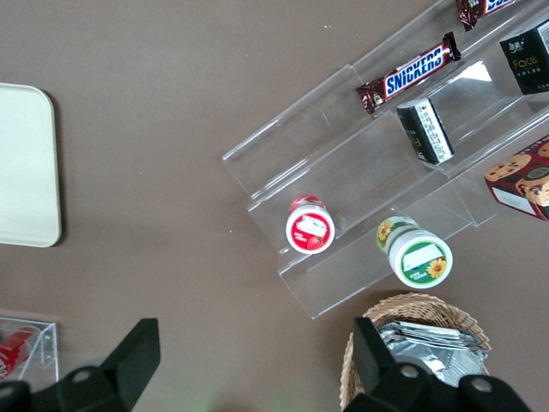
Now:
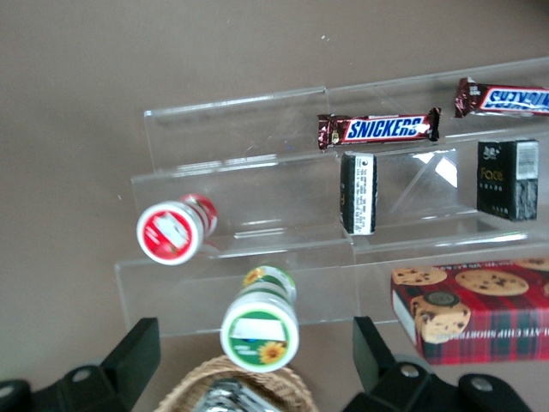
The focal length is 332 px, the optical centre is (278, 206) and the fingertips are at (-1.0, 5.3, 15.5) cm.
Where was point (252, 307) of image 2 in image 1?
[409, 244]
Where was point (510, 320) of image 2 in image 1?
out of view
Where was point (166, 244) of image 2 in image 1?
[313, 238]
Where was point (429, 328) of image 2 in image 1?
[541, 196]
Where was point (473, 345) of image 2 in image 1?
out of view
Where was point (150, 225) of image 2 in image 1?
[295, 230]
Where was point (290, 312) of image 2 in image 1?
[435, 235]
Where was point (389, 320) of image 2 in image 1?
[497, 212]
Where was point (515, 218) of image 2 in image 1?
out of view
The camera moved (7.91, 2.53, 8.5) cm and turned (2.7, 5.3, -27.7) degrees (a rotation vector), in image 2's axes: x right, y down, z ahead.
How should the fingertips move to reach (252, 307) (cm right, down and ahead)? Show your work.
Same point in image 1: (409, 244)
Lens distortion: small
With the camera's turn undone = (409, 244) rotated by (-2.7, -5.3, 27.7) degrees = (342, 307)
Disparity in x = 342 - 252 = 90 px
Pixels from centre = 342 - 278 = 64 px
Depth = (focal length * move right - pixels from centre * move ahead) / disparity = (332 * 7.91 - 64 * 8.5) / 90 = (2626.12 - 544) / 90 = 2082.12 / 90 = 23.1 cm
Right of the camera = (x - centre x) * depth / focal length = (252 - 278) * 23.1 / 332 = -1.8 cm
Down from the camera = (y - centre y) * depth / focal length = (307 - 206) * 23.1 / 332 = 7.0 cm
From the fingertips = (right, down, depth) - fingertips = (-1.8, 7.0, 23.1) - (-1.0, 5.3, 15.5) = (-0.8, 1.7, 7.6) cm
Between the fingers? no
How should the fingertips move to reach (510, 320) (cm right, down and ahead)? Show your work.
Same point in image 1: out of view, so can't triangulate
Depth ~ 21.8 cm
Right of the camera ~ 15.5 cm
Down from the camera ~ 7.6 cm
From the fingertips = (right, down, depth) - fingertips = (15.5, 7.6, 21.8) - (-1.0, 5.3, 15.5) = (16.5, 2.3, 6.3) cm
Between the fingers? no
